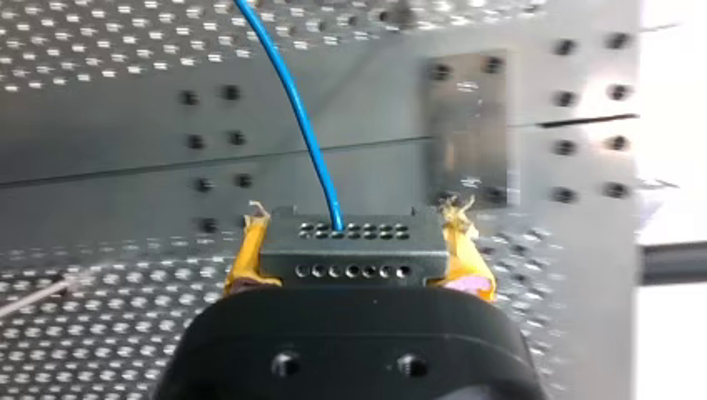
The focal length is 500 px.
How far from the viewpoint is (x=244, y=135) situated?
0.371 metres

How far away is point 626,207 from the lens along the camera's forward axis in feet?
1.103

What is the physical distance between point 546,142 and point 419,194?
9.1cm

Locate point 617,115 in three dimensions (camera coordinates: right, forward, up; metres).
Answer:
(0.169, 0.326, 0.063)

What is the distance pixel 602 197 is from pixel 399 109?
149 millimetres

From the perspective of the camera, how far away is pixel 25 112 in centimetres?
39.3

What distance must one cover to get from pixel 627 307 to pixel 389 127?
0.207m

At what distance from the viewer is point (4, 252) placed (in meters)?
0.403

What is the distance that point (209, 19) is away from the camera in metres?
0.361

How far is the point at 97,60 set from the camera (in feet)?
1.245

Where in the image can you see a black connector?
[350, 245]

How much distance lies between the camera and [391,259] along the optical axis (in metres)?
0.111

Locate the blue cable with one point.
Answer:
(292,100)

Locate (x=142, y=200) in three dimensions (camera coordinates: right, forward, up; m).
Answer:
(-0.162, 0.384, 0.010)

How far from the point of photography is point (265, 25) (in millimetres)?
353

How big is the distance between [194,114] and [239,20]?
7.5 centimetres
